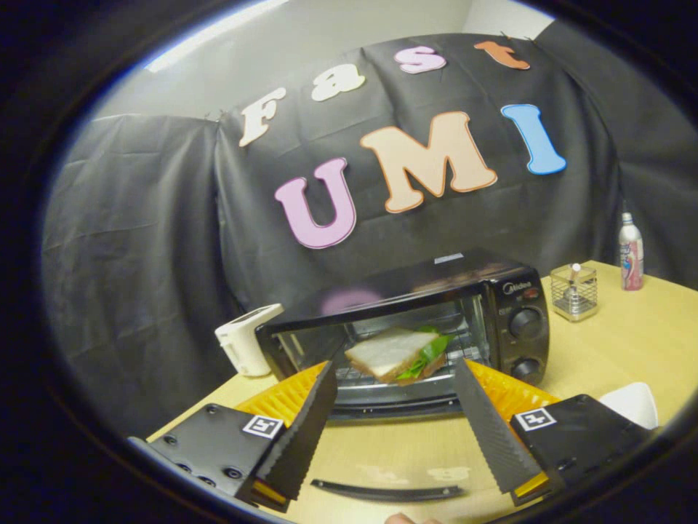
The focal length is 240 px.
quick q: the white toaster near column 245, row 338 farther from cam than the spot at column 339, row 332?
yes
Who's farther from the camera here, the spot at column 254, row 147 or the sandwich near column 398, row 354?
the spot at column 254, row 147
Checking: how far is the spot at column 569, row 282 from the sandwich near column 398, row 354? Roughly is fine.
344 millimetres
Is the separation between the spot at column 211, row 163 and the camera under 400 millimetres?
no
